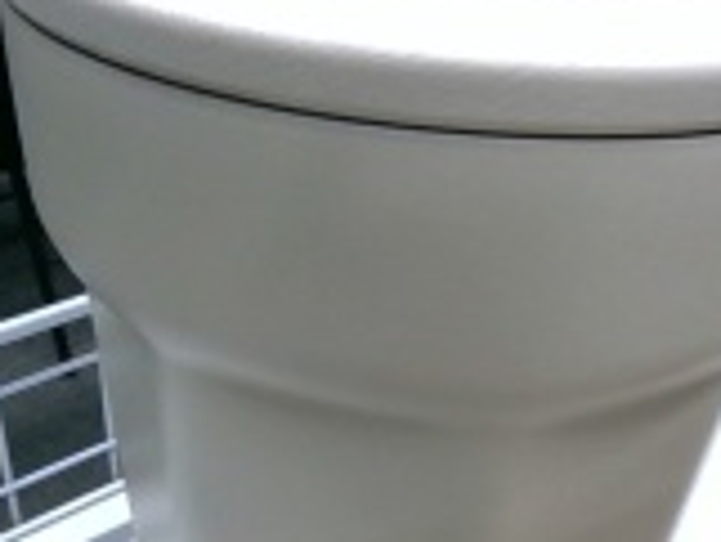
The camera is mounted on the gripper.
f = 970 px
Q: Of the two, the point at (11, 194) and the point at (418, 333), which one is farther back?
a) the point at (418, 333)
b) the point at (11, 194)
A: b)
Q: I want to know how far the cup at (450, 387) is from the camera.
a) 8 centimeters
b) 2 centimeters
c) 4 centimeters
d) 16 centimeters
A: a)
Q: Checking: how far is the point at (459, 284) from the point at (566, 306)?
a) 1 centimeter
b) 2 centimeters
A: a)
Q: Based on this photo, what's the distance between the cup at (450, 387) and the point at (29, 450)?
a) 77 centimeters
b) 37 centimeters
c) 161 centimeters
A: c)
